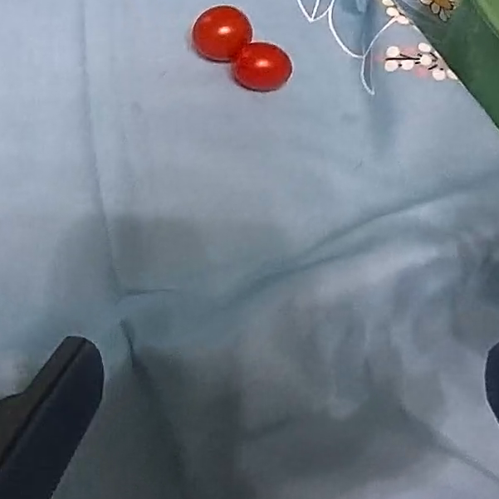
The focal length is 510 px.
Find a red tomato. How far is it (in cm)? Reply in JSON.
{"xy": [222, 30], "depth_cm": 25.3}
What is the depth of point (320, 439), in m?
0.153
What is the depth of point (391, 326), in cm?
19.3
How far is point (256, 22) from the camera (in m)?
0.297
